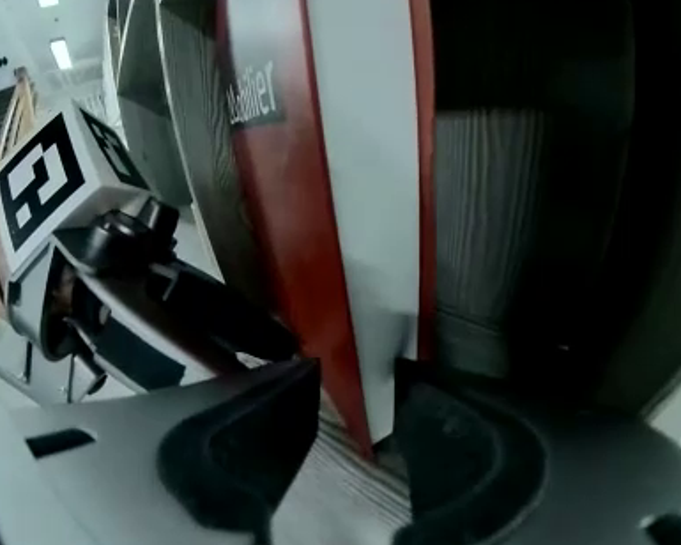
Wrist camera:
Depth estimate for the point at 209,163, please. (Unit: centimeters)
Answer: The camera is 18.3 centimeters from the point at 209,163.
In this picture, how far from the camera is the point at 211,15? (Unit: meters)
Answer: 0.131 meters, roughly.
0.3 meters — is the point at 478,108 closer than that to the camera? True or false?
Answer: true
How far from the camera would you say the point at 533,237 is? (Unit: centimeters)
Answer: Approximately 15.3 centimeters.
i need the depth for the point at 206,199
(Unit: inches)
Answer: Roughly 7.5 inches from the viewpoint.
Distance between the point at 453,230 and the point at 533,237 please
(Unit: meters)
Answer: Looks like 0.062 meters.
